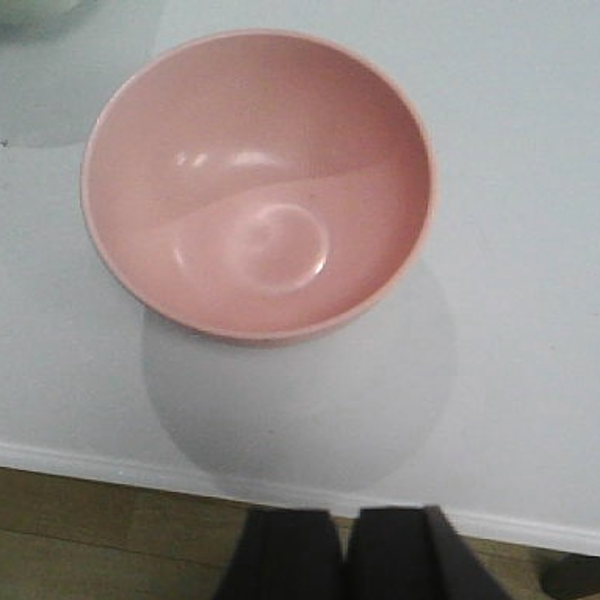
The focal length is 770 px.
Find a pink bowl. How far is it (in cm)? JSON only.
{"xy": [257, 171], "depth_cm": 35.6}
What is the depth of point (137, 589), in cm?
103.4
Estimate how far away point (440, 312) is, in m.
0.35
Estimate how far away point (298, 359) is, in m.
0.34
